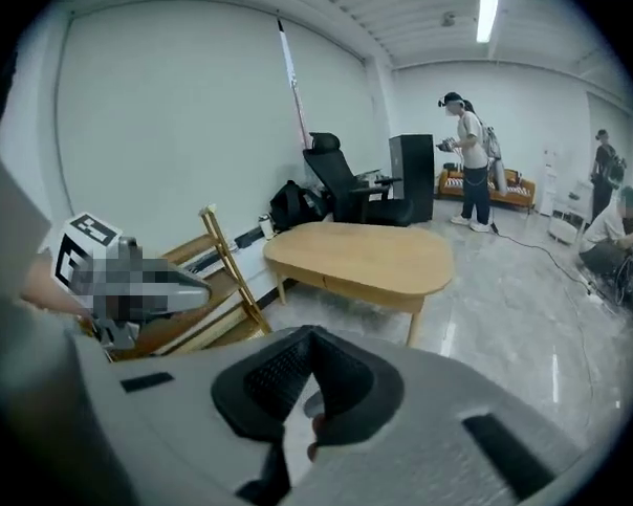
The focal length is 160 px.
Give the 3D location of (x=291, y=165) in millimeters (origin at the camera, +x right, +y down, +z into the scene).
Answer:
(-220, -794, 1303)

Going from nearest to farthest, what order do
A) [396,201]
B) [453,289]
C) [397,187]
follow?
[453,289]
[396,201]
[397,187]

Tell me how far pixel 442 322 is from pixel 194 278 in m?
1.117

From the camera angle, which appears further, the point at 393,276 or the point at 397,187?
the point at 397,187

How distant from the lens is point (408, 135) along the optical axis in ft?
4.315

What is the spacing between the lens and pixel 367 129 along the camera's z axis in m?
1.988

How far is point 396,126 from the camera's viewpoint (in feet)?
7.502

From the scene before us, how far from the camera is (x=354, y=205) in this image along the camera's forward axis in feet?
4.185

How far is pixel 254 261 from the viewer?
0.984 metres

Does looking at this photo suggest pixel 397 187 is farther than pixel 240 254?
Yes

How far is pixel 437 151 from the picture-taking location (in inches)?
94.84

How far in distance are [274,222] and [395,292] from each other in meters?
1.000

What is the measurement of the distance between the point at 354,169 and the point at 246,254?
1733 mm

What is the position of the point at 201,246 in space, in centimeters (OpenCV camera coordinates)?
(-46.7, -2.4, 55.8)

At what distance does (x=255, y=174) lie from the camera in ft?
3.506

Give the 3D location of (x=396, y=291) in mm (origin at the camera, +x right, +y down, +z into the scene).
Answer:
(262, 127, 480)

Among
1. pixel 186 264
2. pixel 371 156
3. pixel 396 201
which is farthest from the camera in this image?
pixel 371 156

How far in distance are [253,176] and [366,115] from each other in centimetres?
214.5

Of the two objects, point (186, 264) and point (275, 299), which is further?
point (275, 299)

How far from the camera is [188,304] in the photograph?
0.152m

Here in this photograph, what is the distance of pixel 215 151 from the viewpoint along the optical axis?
808 mm

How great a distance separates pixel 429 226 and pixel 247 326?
2.131 meters

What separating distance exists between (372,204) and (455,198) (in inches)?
100.41
